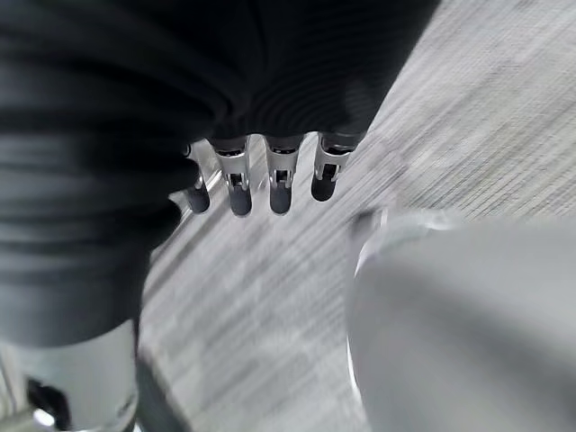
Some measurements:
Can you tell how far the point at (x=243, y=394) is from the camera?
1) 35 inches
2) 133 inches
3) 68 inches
1
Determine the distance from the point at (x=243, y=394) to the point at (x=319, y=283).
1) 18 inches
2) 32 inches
1
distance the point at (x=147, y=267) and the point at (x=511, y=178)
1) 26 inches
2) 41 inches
1
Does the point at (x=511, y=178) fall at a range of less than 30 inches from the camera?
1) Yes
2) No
1
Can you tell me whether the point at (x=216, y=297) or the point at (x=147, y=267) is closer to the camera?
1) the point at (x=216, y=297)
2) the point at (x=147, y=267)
2
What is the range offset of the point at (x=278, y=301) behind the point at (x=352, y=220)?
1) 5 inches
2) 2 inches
1
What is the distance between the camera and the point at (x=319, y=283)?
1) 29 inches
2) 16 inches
1
